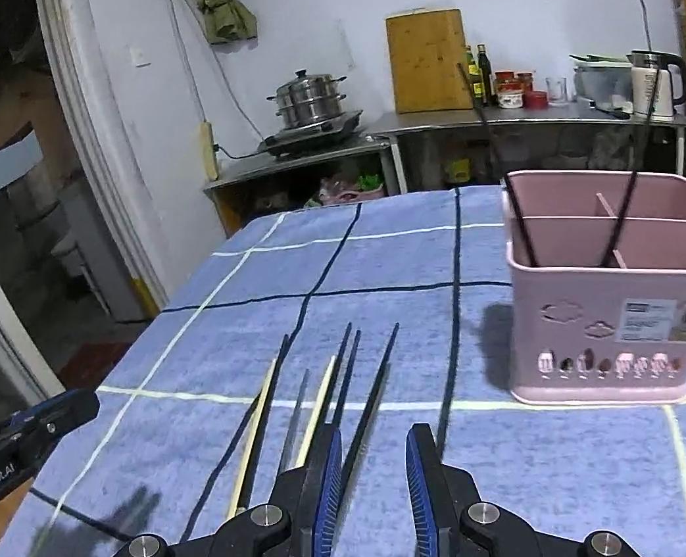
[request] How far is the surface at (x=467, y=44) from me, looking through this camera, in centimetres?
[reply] 139cm.
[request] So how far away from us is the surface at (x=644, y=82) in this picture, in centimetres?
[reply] 90cm.
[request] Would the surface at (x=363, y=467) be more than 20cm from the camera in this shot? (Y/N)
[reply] Y.
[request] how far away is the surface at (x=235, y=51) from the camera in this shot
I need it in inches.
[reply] 65in.
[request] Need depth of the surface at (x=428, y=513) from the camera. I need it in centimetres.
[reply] 7cm.
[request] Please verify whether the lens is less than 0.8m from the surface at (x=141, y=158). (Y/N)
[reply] N.
